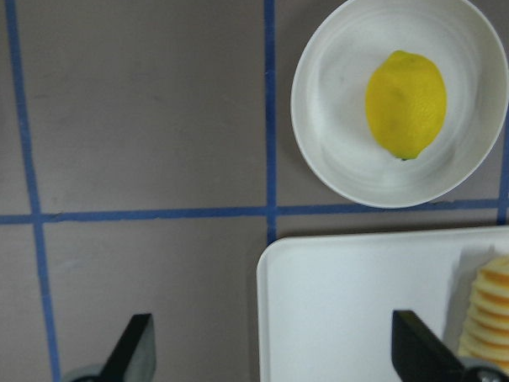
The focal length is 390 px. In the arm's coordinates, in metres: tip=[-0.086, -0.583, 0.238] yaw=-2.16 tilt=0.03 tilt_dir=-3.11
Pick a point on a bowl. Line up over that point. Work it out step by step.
Bowl: pixel (418, 18)
Spot straight below the gripper: (249, 205)
Offset right in the picture ~ 0.158 m
Offset up in the picture ~ 0.173 m
Picture right, in the arm's axes = (cos(yaw), sin(yaw)) = (cos(-2.16), sin(-2.16)) = (-0.556, -0.831)
Picture up, in the arm's axes = (-sin(yaw), cos(yaw)) = (0.831, -0.556)
Move = offset right * picture right + offset up * picture up = 0.158 * (-0.556, -0.831) + 0.173 * (0.831, -0.556) = (0.056, -0.227) m
Target = tip + move = (-0.086, -0.583) + (0.056, -0.227) = (-0.030, -0.810) m
Distance to move = sqrt(0.056**2 + (-0.227)**2) = 0.234 m
Already lined up (within 0.02 m)? 0.234 >= 0.02, so no
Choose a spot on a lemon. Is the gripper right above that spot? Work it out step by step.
Lemon: pixel (405, 95)
Spot straight below the gripper: (249, 205)
Offset right in the picture ~ 0.124 m
Offset up in the picture ~ 0.099 m
Picture right, in the arm's axes = (cos(yaw), sin(yaw)) = (cos(-2.16), sin(-2.16)) = (-0.556, -0.831)
Picture up, in the arm's axes = (-sin(yaw), cos(yaw)) = (0.831, -0.556)
Move = offset right * picture right + offset up * picture up = 0.124 * (-0.556, -0.831) + 0.099 * (0.831, -0.556) = (0.013, -0.158) m
Target = tip + move = (-0.086, -0.583) + (0.013, -0.158) = (-0.073, -0.741) m
Distance to move = sqrt(0.013**2 + (-0.158)**2) = 0.159 m
Lined up (within 0.02 m)? 0.159 >= 0.02, so no
